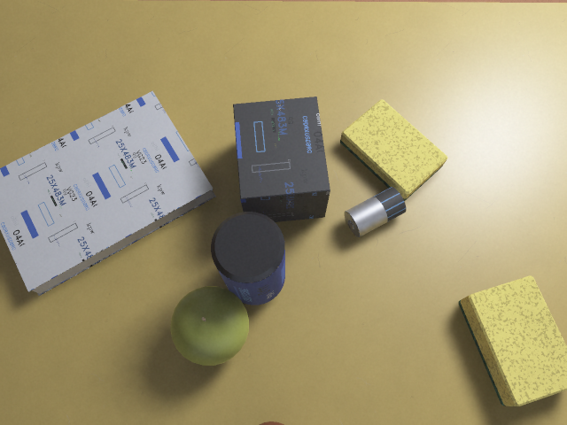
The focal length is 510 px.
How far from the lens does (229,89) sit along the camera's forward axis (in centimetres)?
64.6

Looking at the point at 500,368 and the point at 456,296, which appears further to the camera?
the point at 456,296

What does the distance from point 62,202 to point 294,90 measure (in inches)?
12.10

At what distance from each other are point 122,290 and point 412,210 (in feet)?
1.113

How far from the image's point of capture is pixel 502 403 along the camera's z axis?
1.678 ft

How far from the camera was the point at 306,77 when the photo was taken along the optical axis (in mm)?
651

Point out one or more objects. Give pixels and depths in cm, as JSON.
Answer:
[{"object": "sponge", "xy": [392, 149], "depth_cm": 58.8}, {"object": "book", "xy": [97, 192], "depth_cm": 57.2}, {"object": "can", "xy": [250, 257], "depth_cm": 44.5}, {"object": "box", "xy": [282, 158], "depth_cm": 52.1}]

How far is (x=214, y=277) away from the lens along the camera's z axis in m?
0.563

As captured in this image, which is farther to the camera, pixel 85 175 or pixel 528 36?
pixel 528 36

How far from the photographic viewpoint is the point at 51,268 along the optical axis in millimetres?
542

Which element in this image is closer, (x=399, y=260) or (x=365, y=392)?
(x=365, y=392)

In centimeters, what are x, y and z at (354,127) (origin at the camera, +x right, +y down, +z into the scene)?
(8.4, -10.1, 59.9)

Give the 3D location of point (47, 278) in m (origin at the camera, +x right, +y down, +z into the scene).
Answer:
(-0.250, 0.070, 0.539)

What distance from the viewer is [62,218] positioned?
562 mm

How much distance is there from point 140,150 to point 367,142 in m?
0.264

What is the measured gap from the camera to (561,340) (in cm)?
50.2

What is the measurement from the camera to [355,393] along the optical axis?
52.1 centimetres

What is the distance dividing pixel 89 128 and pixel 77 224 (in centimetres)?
11.9
